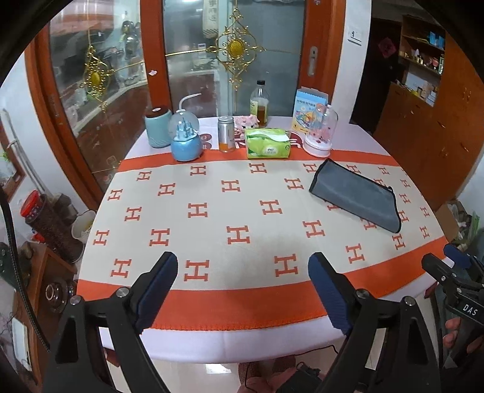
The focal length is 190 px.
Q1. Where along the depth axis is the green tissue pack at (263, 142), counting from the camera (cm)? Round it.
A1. 53 cm, roughly.

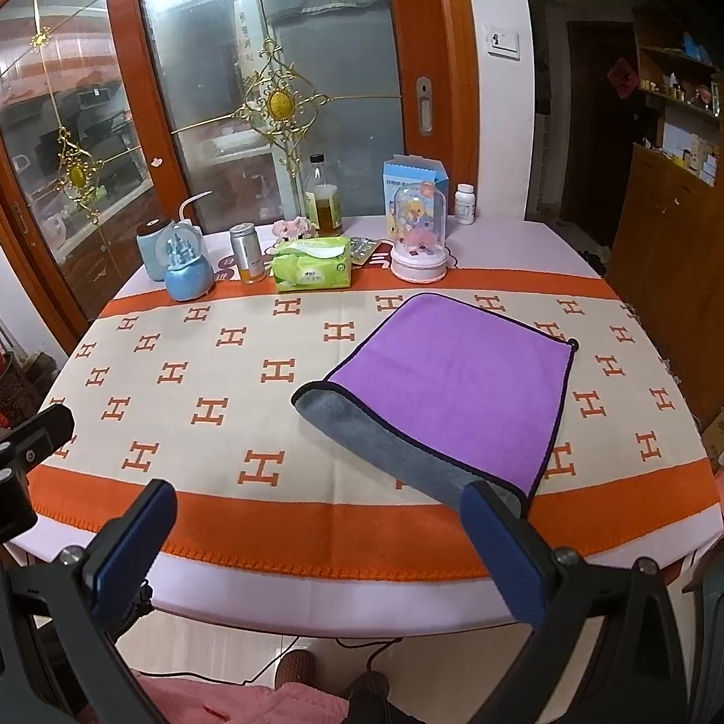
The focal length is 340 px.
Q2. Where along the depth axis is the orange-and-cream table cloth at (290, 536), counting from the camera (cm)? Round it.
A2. 32 cm, roughly.

